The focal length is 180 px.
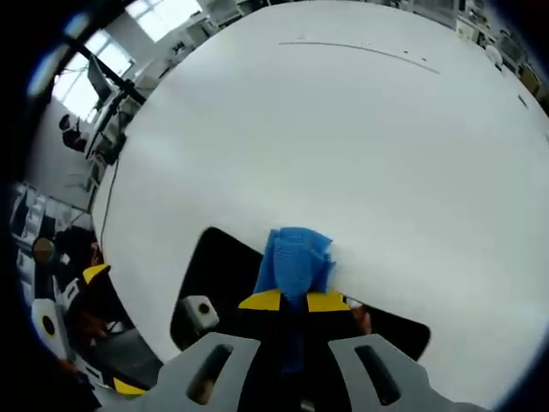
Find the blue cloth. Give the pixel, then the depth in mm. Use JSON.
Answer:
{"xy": [293, 262], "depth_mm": 105}

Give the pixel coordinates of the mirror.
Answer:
(214, 275)

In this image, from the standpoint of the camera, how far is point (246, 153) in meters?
0.18

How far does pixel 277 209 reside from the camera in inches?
6.16

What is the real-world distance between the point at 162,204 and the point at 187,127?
0.416 feet

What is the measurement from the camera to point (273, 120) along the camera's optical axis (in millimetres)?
185

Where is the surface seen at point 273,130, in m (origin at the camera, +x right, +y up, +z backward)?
(-0.014, 0.085, -0.181)

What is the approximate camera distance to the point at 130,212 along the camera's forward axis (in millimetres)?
228

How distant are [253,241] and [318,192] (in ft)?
0.23

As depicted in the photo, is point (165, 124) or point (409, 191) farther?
point (165, 124)

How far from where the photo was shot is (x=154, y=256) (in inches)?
7.32

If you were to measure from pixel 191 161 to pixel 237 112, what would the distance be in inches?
3.42

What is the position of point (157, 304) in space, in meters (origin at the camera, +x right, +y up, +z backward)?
(-0.169, -0.124, -0.168)

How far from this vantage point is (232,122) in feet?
0.67

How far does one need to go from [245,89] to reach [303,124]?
0.13 m

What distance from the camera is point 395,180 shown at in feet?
0.44

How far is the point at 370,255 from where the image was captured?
126mm

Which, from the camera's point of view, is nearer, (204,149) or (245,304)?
(245,304)

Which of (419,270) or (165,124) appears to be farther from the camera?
(165,124)
